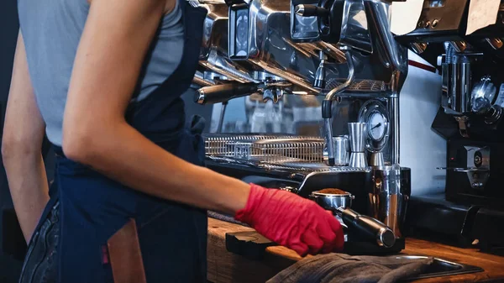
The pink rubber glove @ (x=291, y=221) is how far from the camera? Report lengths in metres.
Approximately 1.44 metres.
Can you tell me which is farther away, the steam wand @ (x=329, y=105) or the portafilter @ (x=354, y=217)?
The steam wand.
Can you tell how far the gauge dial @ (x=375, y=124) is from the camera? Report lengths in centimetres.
It's roughly 229 centimetres from the lens.
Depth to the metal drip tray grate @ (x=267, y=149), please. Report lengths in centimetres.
The depth is 243 centimetres.
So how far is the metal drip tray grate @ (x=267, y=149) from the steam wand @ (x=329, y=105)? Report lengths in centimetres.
Looks like 26 centimetres.
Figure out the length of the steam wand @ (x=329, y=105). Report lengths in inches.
About 9 inches, I think.
